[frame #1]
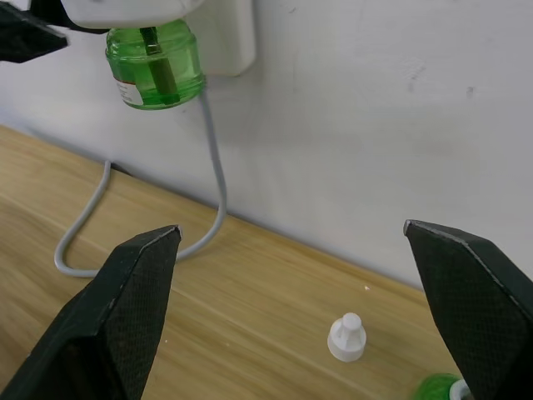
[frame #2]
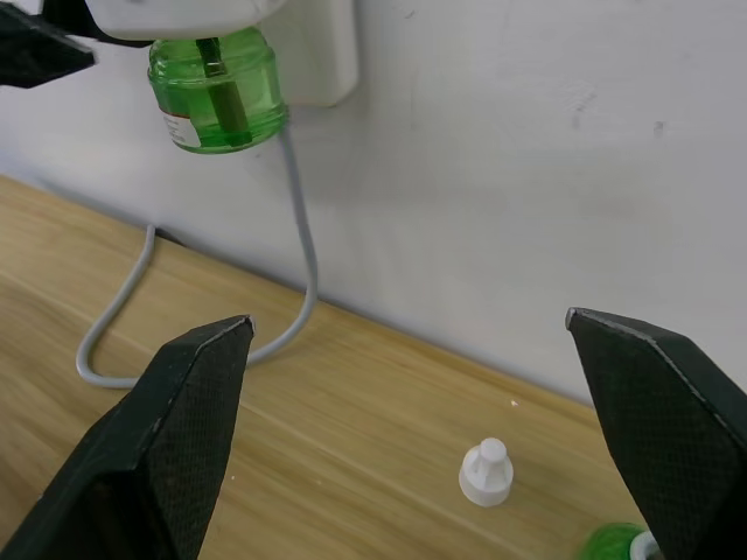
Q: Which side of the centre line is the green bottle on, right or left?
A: left
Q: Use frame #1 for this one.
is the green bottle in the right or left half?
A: left
